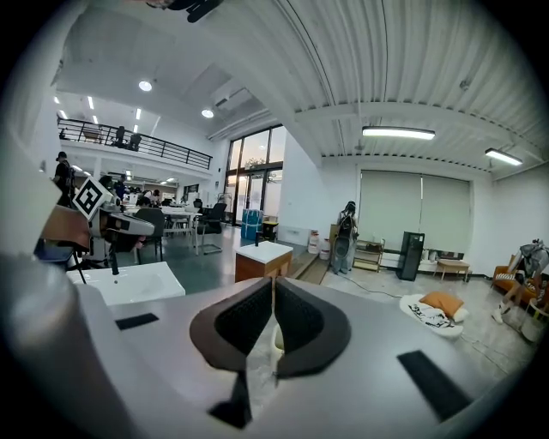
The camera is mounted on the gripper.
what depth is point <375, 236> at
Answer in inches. 113 in.
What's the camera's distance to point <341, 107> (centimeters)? 146 cm.
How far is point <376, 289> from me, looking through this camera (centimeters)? 179 cm.
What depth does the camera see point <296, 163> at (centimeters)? 404 cm.
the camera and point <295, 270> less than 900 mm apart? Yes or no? No.
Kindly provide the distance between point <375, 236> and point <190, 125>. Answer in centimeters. 915 cm.
